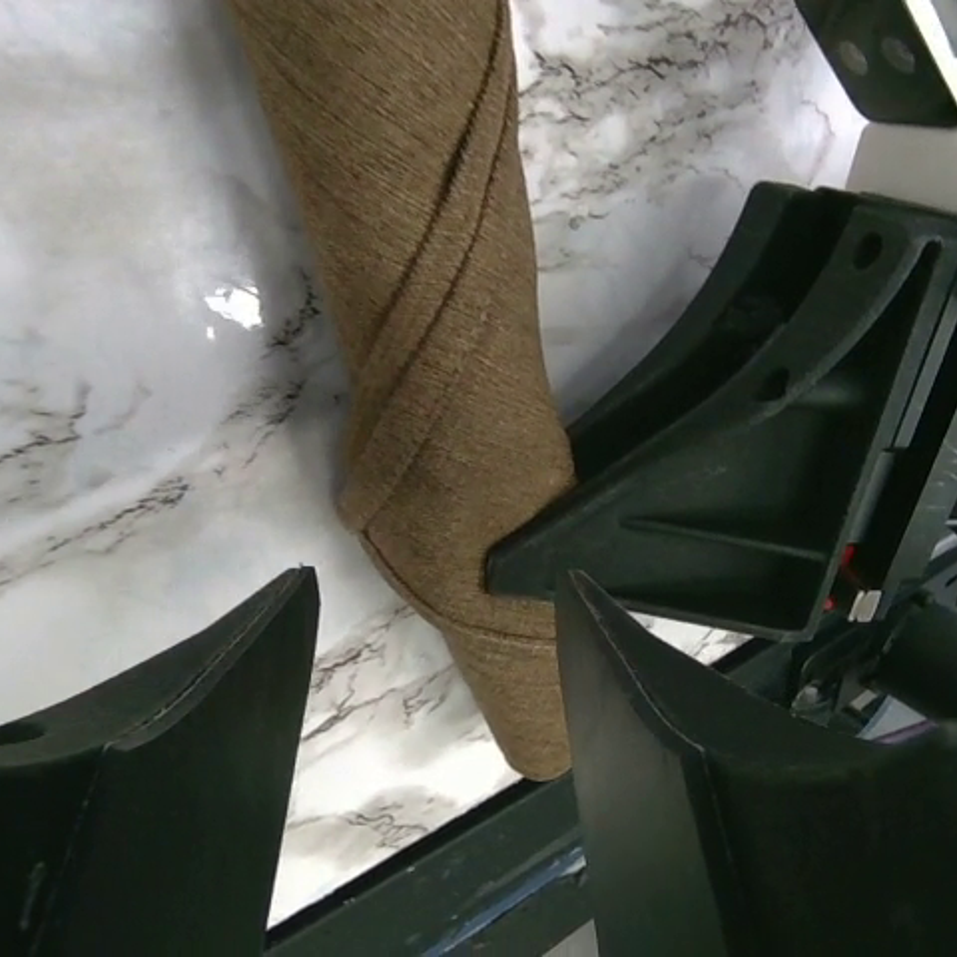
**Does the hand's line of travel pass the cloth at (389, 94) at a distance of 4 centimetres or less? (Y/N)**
N

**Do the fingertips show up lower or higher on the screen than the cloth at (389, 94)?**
In the photo, the fingertips appear lower than the cloth at (389, 94).

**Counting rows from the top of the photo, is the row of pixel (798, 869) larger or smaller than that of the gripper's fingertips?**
The row number is larger for pixel (798, 869).

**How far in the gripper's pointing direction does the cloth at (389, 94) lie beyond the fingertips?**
Still 5.2 centimetres.

